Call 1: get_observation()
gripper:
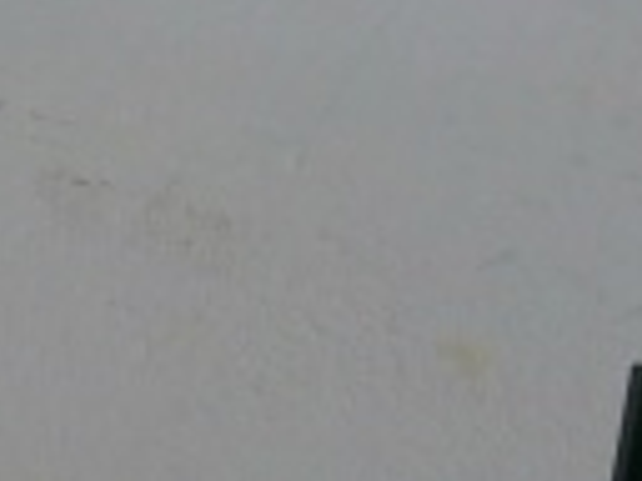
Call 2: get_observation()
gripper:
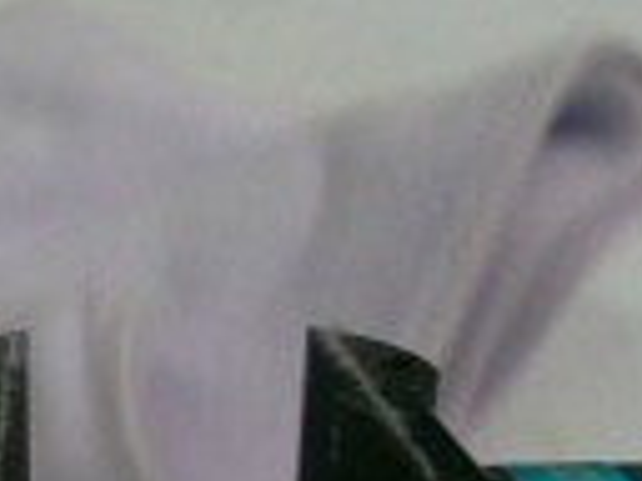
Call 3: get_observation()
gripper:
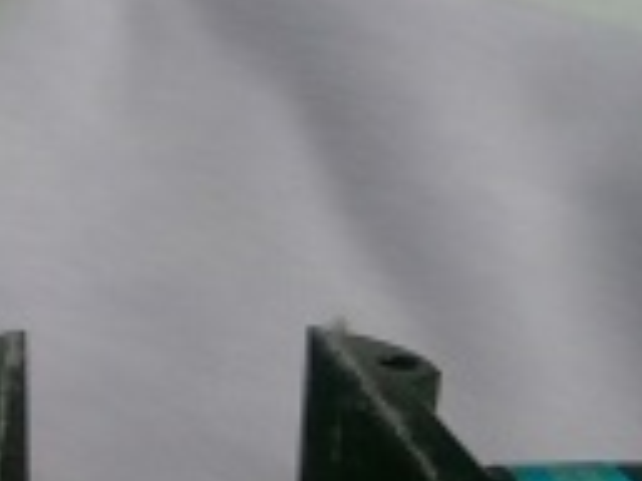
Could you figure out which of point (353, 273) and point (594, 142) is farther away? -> point (594, 142)
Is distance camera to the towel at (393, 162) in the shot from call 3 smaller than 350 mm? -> yes
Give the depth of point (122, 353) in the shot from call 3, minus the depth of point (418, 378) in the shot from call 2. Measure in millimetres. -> 92 mm
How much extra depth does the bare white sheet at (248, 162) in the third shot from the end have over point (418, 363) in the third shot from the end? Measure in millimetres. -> ~50 mm
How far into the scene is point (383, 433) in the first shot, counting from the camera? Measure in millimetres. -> ~190 mm
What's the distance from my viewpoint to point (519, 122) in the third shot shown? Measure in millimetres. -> ~252 mm
